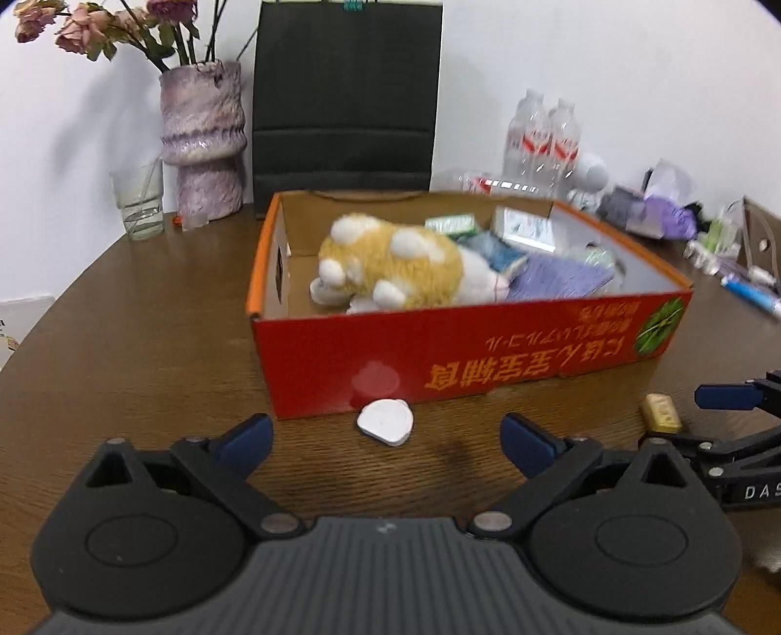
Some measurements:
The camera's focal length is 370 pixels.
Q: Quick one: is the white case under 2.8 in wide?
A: yes
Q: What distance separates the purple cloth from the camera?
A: 10.3 in
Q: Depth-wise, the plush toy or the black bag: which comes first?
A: the plush toy
